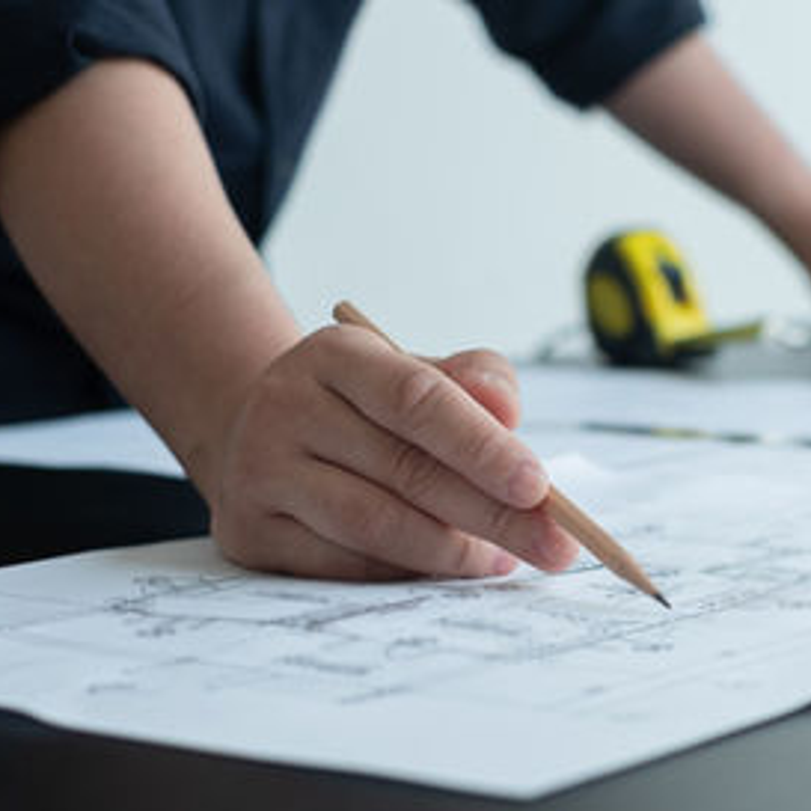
<question>Is the tape measure at (x=649, y=304) farther from the camera than the pencil at (x=554, y=497), or is it the other way around?</question>
<answer>tape measure</answer>
<question>How far off is the tape measure at (x=649, y=304) from the pencil at (x=554, y=497)? (in metres) A rough figure will do. Number only.</question>
<answer>0.7</answer>
